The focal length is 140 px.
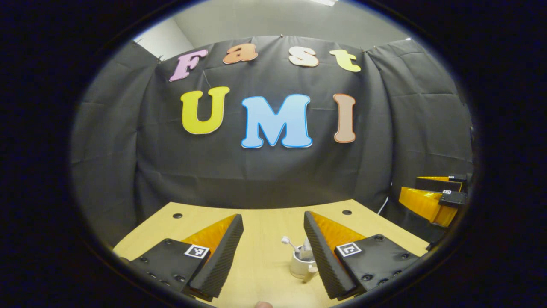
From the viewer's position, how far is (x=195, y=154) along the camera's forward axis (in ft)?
2.289

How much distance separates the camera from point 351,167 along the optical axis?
727mm

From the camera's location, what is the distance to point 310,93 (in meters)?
0.689

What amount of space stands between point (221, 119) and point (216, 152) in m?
0.202

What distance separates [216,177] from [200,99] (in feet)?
1.771

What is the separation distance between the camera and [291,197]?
741 mm

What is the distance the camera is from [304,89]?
68.8 centimetres

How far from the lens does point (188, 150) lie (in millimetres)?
691

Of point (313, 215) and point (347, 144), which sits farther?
point (347, 144)

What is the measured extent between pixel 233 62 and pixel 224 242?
0.988 m

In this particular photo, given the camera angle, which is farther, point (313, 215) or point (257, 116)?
point (257, 116)

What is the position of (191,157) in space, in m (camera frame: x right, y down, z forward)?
(-0.474, -0.012, 0.697)

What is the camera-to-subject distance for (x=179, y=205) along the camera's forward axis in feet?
2.182

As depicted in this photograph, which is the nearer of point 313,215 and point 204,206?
point 313,215

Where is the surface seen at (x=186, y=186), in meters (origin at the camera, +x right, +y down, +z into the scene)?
(-0.536, 0.192, 0.712)

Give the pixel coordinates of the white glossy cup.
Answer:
(300, 267)

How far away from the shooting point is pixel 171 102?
652 mm

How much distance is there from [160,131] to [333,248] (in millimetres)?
1034
